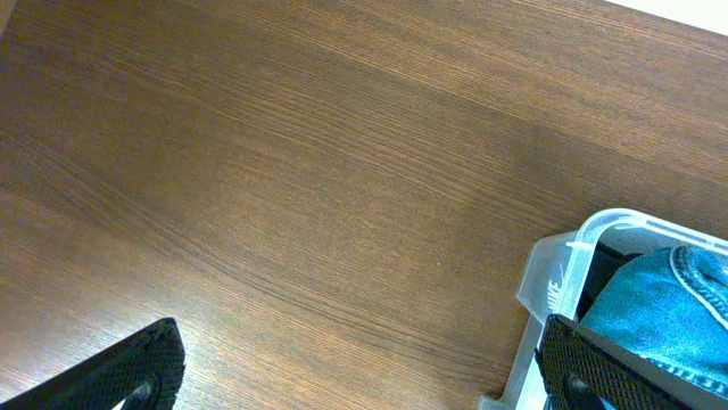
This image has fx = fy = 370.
Operator: How far ahead along the tool axis is the denim at (x=658, y=312) from the TCP?
Robot: 115 mm.
Operator: Find the left/right offset of the denim at (x=658, y=312) relative to the tips of the gripper.
Robot: Right 194 mm.
